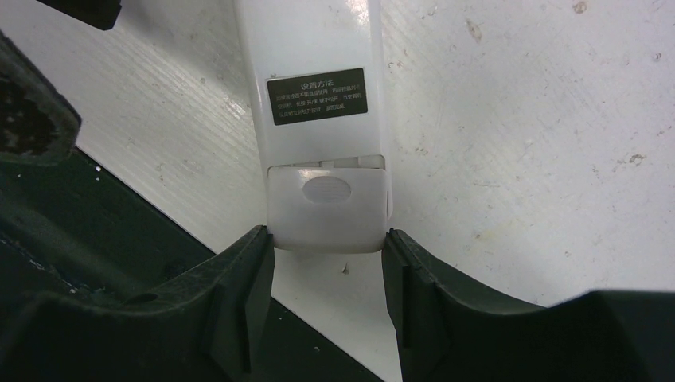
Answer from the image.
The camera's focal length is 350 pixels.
* **estimated depth of pixel (653, 95) (centimetres):** 15.5
* **proximity winner pixel (209, 272) vs pixel (171, 270):** pixel (209, 272)
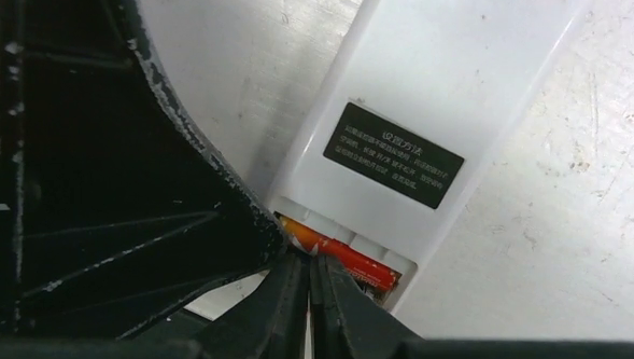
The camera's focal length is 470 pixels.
* **estimated depth of pixel (477, 54) (centimetres):** 12.5
* **proximity winner pixel (594, 322) vs pixel (103, 46):** pixel (103, 46)
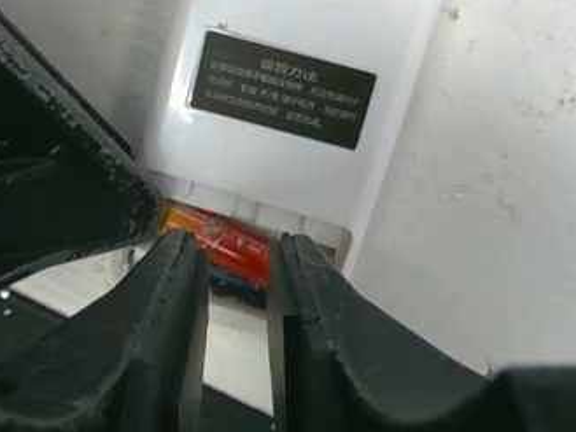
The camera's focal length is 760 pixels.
* **estimated depth of pixel (23, 147) (centimetres):** 13.2
* **proximity winner pixel (351, 9) vs pixel (72, 369):** pixel (72, 369)
